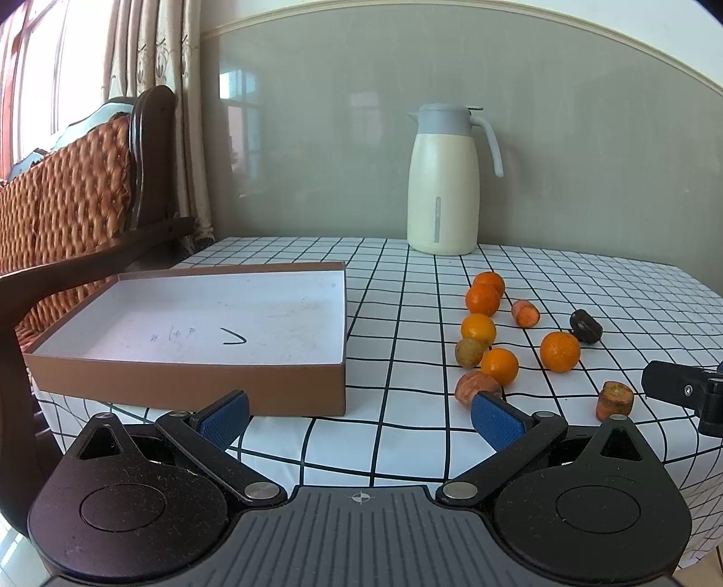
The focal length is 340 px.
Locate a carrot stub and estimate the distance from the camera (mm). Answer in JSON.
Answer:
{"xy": [614, 399], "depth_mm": 199}

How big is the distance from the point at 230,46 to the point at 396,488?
916 mm

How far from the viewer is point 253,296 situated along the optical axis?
0.410 m

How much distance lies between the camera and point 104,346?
0.310 m

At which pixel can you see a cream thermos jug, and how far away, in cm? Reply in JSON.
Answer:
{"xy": [443, 180], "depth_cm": 53.1}

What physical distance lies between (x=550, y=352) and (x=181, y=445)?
0.288 m

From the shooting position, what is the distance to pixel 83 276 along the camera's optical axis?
408 mm

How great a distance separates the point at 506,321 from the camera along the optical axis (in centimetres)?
36.2

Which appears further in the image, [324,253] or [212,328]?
[324,253]

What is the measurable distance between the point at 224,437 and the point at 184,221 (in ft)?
2.383

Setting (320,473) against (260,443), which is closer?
(320,473)

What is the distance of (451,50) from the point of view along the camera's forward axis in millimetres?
532

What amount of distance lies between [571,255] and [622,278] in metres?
0.135

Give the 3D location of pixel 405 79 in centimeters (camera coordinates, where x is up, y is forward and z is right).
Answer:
(48.3, 57.9, 9.1)

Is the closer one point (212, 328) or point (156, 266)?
point (212, 328)

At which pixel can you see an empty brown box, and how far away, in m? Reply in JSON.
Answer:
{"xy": [190, 379], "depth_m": 0.218}

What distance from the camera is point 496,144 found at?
1.651 feet

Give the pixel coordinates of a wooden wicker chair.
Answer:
(68,203)

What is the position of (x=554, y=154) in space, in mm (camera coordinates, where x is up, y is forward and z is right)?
(338, 582, 412)

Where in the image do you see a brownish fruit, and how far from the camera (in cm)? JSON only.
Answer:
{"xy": [470, 352], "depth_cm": 27.6}

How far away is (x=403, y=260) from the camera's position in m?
0.562

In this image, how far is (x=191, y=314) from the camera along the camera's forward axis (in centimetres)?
38.2
